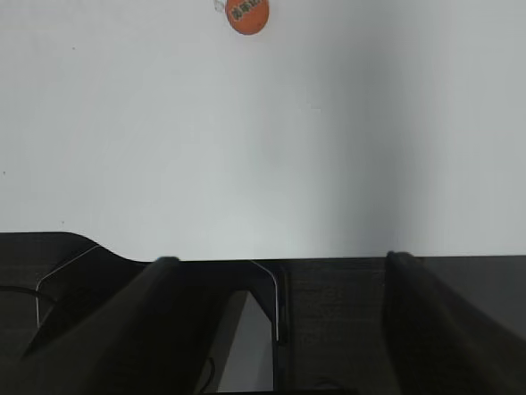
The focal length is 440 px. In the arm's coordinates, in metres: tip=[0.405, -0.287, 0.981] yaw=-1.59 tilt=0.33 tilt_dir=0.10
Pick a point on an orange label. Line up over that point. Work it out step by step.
Orange label: at (248, 15)
Going straight down, the gripper lands at: (289, 204)
Gap right in the picture ≈ -0.026 m
Gap up in the picture ≈ 0.130 m
Picture right, in the arm's axes = (cos(yaw), sin(yaw)) = (cos(-1.59), sin(-1.59)) = (-0.019, -1.000)
Picture up, in the arm's axes = (-sin(yaw), cos(yaw)) = (1.000, -0.019)
Move = gap right · picture right + gap up · picture up = -0.026 · (-0.019, -1.000) + 0.130 · (1.000, -0.019) = (0.130, 0.024) m
Goal = tip + move = (0.405, -0.287) + (0.130, 0.024) = (0.535, -0.263) m
Length of the move = √(0.130² + 0.024²) = 0.132 m
Lined up before moving (within 0.02 m)? 0.132 ≥ 0.02, so no
